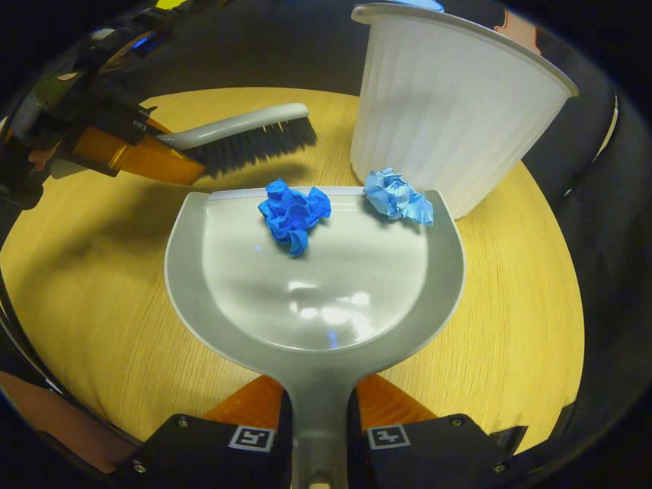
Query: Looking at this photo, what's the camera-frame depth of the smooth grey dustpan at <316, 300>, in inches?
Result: 6.1 inches
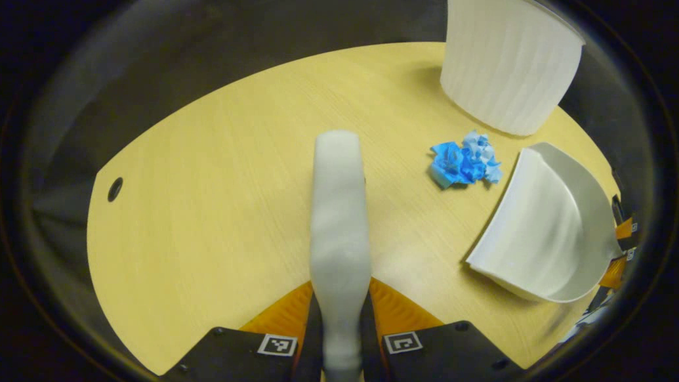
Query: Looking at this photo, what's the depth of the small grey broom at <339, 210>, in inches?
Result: 5.0 inches
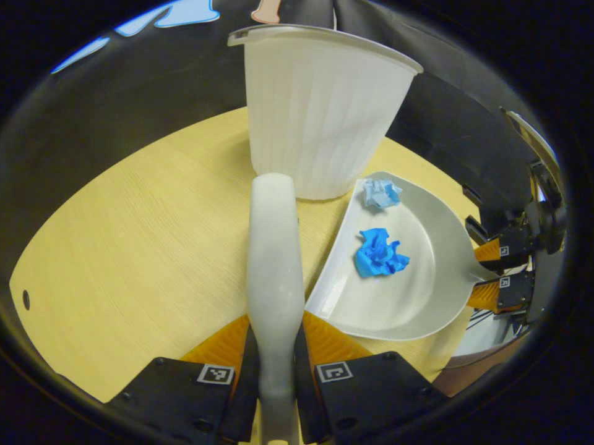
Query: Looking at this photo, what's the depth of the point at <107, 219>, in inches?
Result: 8.4 inches
